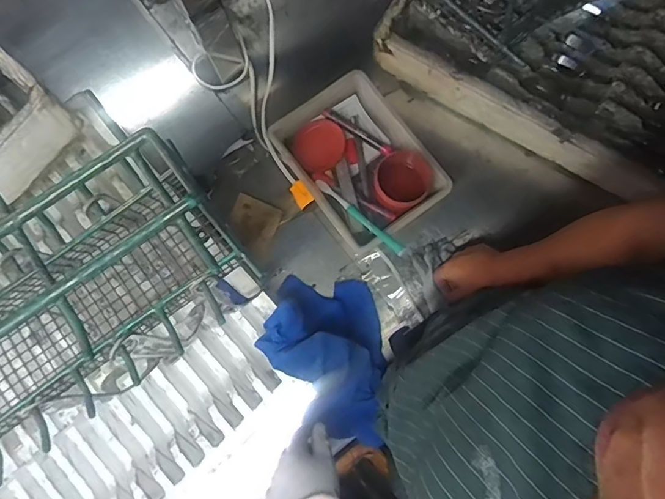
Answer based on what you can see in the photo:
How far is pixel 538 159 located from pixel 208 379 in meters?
0.600

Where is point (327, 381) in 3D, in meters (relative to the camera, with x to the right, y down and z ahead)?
(-0.006, 0.169, 0.597)

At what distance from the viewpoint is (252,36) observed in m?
0.792

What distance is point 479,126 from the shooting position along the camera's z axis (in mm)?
748

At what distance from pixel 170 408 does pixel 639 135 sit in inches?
30.49

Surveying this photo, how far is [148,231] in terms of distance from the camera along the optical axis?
11.83 inches

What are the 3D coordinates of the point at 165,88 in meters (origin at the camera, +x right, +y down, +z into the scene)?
(-0.279, -0.269, 0.779)

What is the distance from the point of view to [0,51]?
2.018 ft

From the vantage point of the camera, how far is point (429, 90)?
2.408ft

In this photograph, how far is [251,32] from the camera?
795mm

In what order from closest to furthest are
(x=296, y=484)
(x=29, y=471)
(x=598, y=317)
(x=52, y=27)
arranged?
(x=598, y=317)
(x=296, y=484)
(x=29, y=471)
(x=52, y=27)

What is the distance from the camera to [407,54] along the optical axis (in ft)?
2.256

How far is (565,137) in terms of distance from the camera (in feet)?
2.161

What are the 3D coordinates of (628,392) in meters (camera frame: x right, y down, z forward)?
(0.157, 0.076, 0.247)

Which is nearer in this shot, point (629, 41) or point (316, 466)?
point (316, 466)

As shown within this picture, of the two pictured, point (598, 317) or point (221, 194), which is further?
point (221, 194)

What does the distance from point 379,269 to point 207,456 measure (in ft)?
1.165

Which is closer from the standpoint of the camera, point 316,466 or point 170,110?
point 316,466

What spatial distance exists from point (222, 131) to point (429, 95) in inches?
13.53

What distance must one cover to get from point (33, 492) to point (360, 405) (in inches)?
18.13

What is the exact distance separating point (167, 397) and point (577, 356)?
21.53 inches

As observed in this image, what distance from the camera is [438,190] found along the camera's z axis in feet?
2.274

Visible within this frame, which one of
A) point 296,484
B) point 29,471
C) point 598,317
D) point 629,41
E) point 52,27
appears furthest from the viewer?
point 52,27
